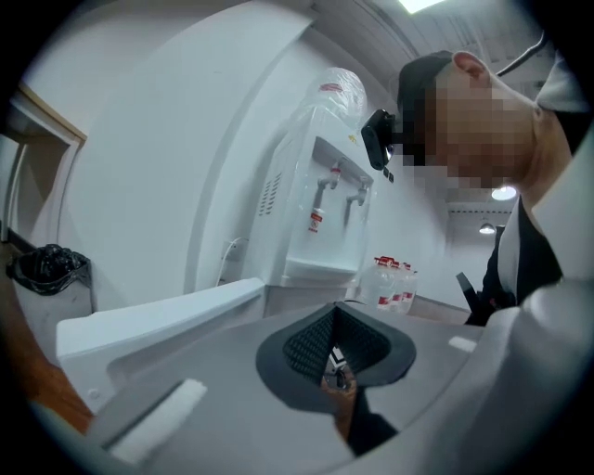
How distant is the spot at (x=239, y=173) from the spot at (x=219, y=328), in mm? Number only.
656
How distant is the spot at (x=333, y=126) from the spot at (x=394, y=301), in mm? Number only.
1218
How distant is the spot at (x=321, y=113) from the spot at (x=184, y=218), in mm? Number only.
473
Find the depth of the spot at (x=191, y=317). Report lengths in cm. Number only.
10.7
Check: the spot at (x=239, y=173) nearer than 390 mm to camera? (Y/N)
N
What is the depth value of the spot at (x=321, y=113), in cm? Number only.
29.8
